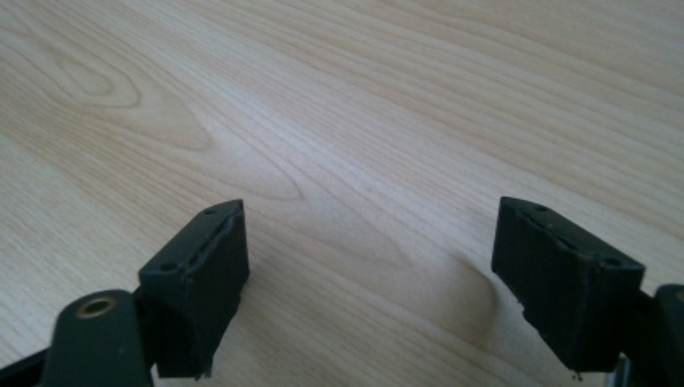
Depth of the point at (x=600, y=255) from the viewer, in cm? 6.2 cm
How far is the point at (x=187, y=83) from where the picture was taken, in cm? 14.2 cm
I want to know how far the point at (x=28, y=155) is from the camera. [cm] 12.2 cm
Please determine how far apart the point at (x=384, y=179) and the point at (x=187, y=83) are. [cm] 8.9 cm
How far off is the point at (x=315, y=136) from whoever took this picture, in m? 0.132 m
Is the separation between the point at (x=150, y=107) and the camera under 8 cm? no
